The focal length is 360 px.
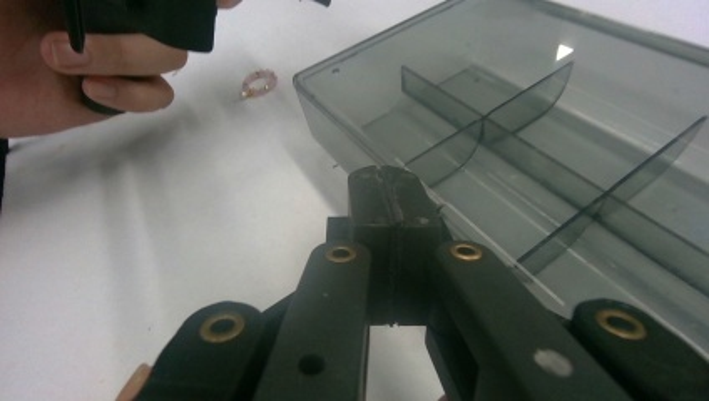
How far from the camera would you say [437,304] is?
0.076 metres

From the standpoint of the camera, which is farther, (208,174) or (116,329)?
(208,174)

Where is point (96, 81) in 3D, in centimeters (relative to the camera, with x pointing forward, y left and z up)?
(18.0, 12.8, 5.9)

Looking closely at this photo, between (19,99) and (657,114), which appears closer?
(657,114)

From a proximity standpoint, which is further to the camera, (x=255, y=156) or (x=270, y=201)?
(x=255, y=156)

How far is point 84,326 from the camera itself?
0.526ft

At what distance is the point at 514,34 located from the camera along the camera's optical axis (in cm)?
19.6

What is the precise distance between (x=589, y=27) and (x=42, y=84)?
0.263 meters

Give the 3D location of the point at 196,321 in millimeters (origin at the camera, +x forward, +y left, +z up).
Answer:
(58, 25, -20)

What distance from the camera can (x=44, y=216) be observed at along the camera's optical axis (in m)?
0.212

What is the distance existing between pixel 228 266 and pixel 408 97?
130 mm

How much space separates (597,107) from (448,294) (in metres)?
0.164

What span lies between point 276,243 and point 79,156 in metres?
0.172

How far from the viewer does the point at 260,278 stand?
0.526 feet

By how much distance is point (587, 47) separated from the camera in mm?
166

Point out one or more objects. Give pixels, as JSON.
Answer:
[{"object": "small pinkish ring", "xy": [260, 81]}, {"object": "box", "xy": [537, 136]}]

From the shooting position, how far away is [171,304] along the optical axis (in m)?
0.160

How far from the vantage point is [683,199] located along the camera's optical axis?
0.149 metres
